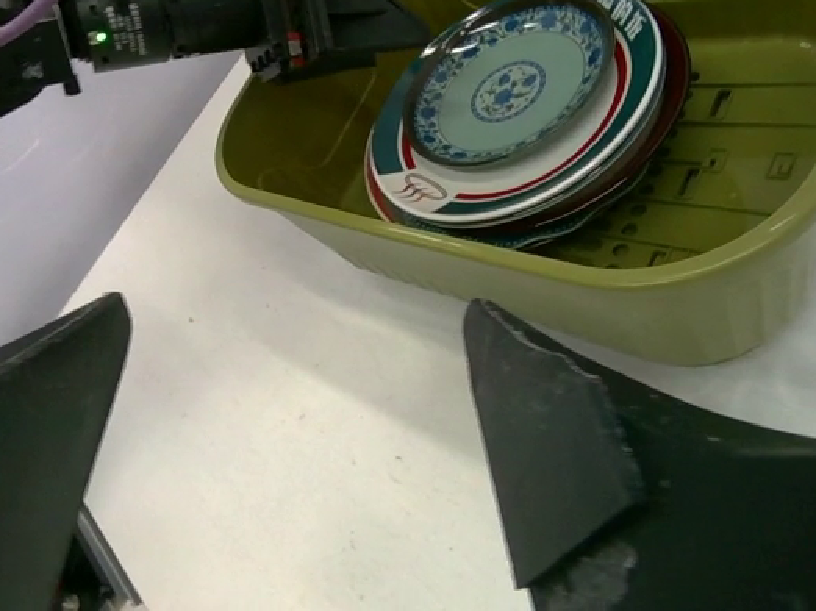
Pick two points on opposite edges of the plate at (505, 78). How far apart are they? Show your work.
Physical size ≈ 15.0 cm
Opposite edges: (410, 141), (605, 11)
Size in pixels = √((605 - 410)² + (141 - 11)²) = 234 px
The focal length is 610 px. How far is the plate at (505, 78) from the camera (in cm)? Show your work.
Distance from the camera = focal length · physical size / size in pixels = 610 · 15.0 / 234 = 39.1 cm
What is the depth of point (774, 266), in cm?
24.7
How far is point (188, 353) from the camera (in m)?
0.632
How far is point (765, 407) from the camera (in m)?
0.331
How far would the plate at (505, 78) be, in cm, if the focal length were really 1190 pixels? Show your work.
Distance from the camera = focal length · physical size / size in pixels = 1190 · 15.0 / 234 = 76.3 cm
